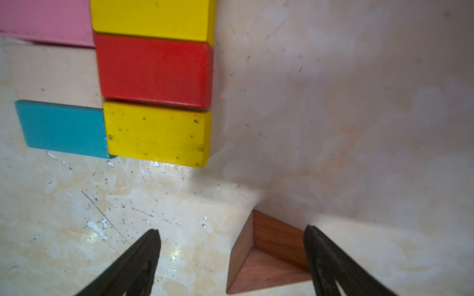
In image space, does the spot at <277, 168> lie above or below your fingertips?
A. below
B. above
B
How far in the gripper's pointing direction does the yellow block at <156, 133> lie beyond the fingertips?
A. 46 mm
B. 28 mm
B
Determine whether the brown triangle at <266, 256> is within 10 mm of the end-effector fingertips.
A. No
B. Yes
A
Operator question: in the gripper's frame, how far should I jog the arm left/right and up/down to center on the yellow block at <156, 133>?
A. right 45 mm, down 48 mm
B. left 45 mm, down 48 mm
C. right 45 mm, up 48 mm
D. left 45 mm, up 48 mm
D
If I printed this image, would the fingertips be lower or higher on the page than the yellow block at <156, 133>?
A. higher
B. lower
B
